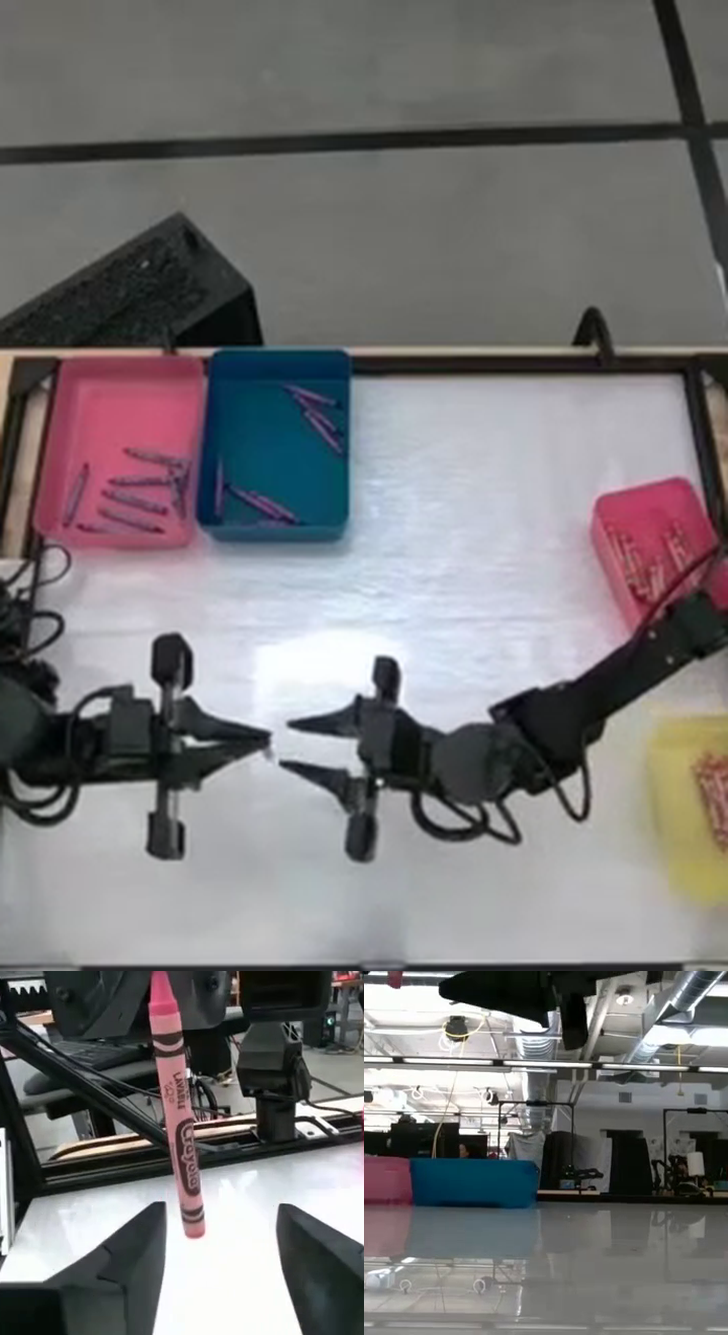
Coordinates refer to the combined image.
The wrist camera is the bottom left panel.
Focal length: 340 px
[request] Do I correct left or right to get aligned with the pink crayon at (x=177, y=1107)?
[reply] left
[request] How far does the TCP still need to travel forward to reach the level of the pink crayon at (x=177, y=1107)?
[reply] 0.5cm
